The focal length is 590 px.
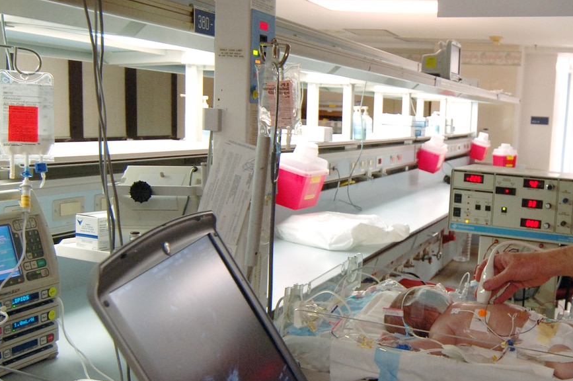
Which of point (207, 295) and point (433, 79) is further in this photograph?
point (433, 79)

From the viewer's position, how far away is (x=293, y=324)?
1.62m

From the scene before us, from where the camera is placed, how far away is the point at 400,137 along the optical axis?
5363 mm

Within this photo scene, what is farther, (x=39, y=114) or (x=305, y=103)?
(x=305, y=103)

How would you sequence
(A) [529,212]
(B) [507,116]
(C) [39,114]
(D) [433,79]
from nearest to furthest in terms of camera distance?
(C) [39,114]
(A) [529,212]
(D) [433,79]
(B) [507,116]

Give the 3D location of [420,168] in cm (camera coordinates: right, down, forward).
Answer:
(135, -22, 577)

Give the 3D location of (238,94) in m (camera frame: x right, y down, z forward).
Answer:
(-0.10, -0.23, 1.48)

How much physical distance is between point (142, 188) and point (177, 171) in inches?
10.2

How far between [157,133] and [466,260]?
4.06 m

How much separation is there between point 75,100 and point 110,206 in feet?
16.6

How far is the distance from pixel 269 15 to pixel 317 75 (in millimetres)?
2202

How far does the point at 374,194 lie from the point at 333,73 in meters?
1.92

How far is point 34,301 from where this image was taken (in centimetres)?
205

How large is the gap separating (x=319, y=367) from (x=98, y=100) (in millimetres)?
831

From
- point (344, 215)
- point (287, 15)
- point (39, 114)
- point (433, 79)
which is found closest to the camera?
point (39, 114)

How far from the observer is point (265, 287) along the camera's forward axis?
166cm

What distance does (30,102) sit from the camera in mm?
1983

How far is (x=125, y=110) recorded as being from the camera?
680 cm

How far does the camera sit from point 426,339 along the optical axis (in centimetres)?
146

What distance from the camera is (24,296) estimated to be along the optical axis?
6.61 ft

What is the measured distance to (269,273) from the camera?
4.82ft

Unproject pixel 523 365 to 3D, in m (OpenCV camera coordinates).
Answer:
(0.57, 0.42, 1.34)

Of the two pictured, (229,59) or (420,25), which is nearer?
(229,59)
